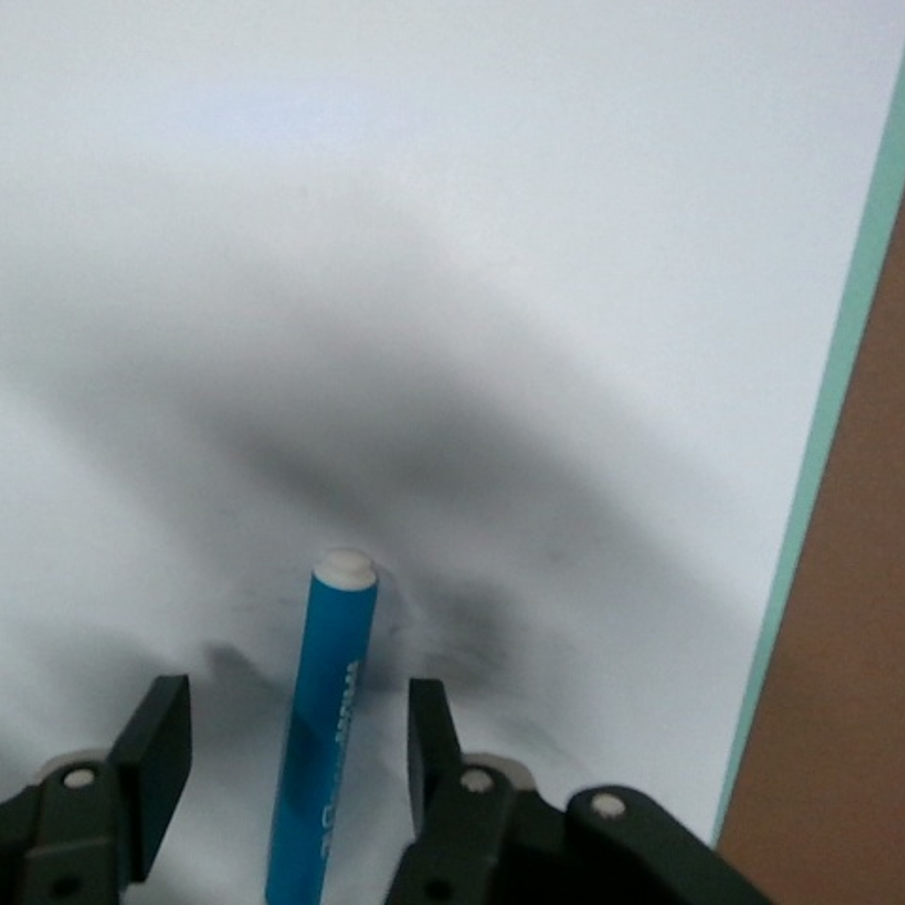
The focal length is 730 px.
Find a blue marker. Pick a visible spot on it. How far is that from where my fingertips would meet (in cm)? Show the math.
Where the fingertips would meet: at (303, 721), depth ≈ 16.4 cm
Blue marker: at (340, 608), depth ≈ 17.3 cm
Forward = object depth - fingertip depth = 17.3 - 16.4 = 0.9 cm
Right of the fingertips ≈ 0.8 cm
Down from the fingertips ≈ -2.4 cm
Total distance = √(forward² + right² + down²) = √(0.9² + 0.8² + (-2.4)²) = 2.7 cm
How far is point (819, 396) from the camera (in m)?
0.17
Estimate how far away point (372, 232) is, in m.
0.17
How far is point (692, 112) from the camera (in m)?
0.16
